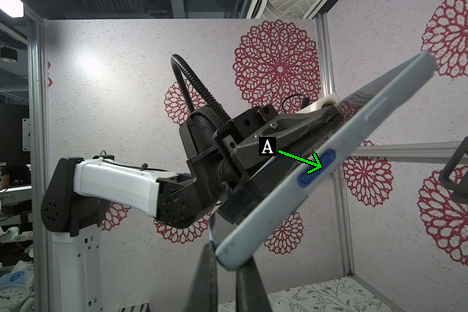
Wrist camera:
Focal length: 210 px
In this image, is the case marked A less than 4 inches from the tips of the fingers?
yes

